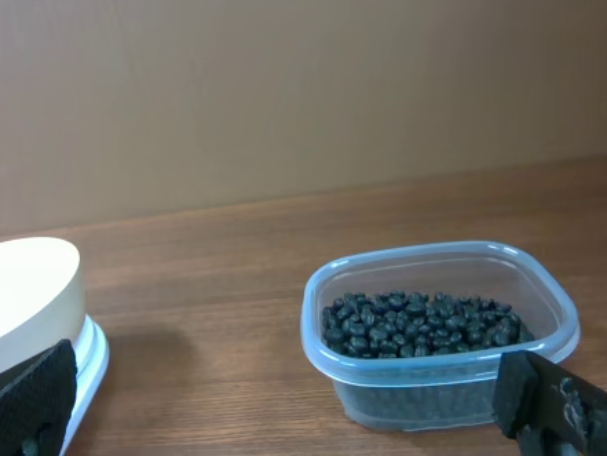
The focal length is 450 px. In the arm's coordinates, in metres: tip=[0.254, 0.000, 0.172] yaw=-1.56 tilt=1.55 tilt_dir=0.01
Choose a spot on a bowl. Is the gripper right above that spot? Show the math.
Bowl: at (427, 393)
Where the gripper would land: below the image
Offset right in the image ≈ 0.054 m
Offset up in the image ≈ 0.112 m
Image right, in the arm's axes = (cos(yaw), sin(yaw)) = (cos(-1.56), sin(-1.56)) = (0.011, -1.000)
Image up, in the arm's axes = (-sin(yaw), cos(yaw)) = (1.000, 0.011)
Move = offset right × image right + offset up × image up = 0.054 × (0.011, -1.000) + 0.112 × (1.000, 0.011) = (0.113, -0.053) m
Goal = tip + move = (0.254, 0.000) + (0.113, -0.053) = (0.367, -0.053) m
Distance to move = √(0.113² + (-0.053)²) = 0.125 m
Lined up (within 0.02 m)? 0.125 ≥ 0.02, so no
